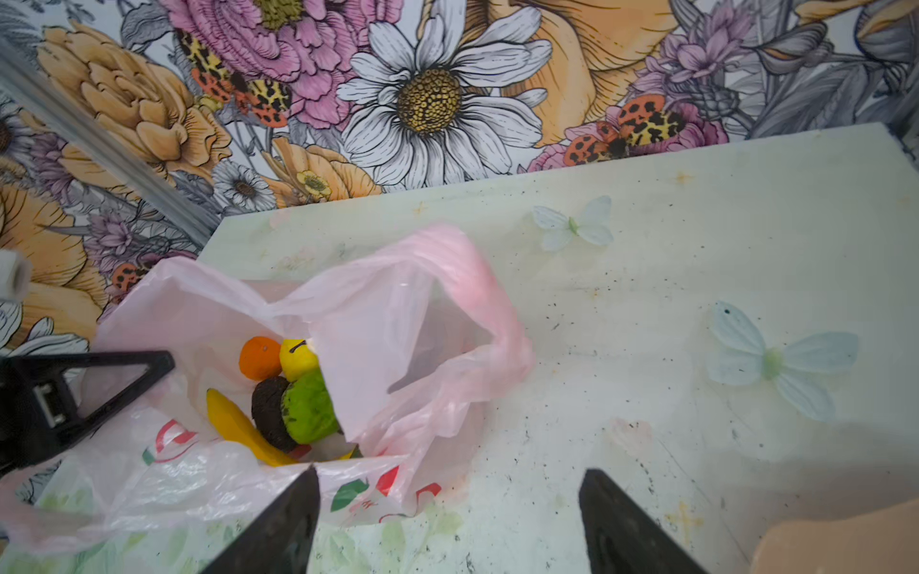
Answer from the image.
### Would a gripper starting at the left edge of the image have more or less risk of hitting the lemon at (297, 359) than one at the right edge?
more

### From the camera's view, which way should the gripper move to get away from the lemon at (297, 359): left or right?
right

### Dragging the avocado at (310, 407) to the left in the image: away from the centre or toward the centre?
away from the centre

